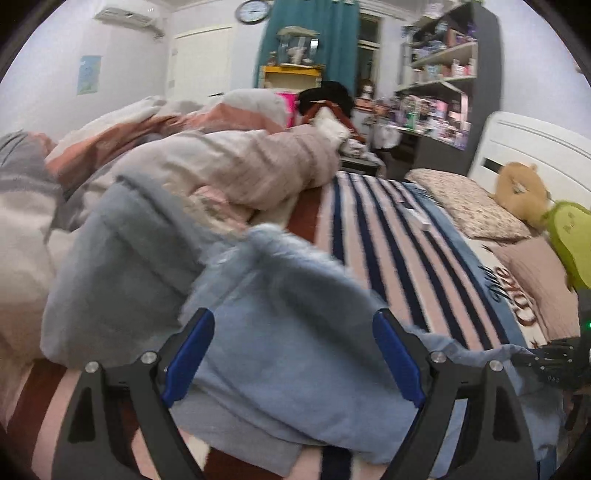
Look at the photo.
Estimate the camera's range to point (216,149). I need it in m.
0.371 m
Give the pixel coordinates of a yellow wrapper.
not visible
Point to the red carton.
no red carton visible
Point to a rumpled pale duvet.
(236,166)
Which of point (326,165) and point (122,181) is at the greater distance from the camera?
point (326,165)
